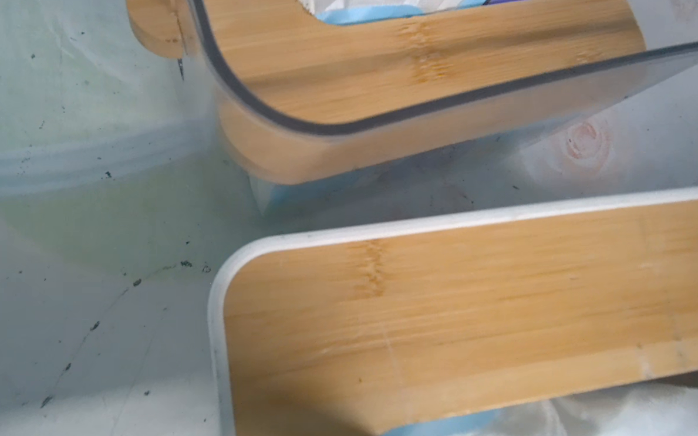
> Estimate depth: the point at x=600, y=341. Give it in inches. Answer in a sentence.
Seen from the camera, the point at x=600, y=341 lies at a depth of 4.3 inches.
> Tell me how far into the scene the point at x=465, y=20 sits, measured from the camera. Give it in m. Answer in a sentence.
From the lens, the point at x=465, y=20 is about 0.140 metres away.
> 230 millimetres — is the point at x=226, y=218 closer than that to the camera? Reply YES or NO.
YES.
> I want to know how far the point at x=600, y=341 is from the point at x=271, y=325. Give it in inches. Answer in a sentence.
The estimated distance from the point at x=271, y=325 to the point at x=600, y=341 is 3.3 inches.
